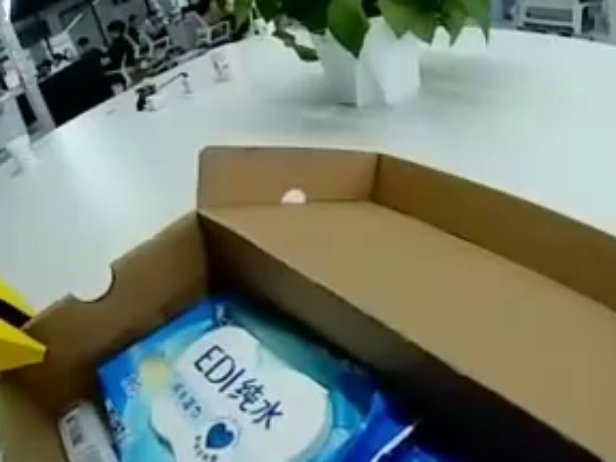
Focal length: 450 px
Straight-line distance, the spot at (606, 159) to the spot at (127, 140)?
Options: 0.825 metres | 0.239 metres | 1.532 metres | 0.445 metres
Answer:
0.825 metres
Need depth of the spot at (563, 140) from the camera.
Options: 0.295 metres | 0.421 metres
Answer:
0.421 metres
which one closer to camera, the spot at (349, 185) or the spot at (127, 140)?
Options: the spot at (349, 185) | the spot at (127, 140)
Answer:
the spot at (349, 185)
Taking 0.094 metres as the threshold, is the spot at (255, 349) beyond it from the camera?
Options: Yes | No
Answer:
Yes
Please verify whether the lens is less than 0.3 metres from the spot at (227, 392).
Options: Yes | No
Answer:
Yes
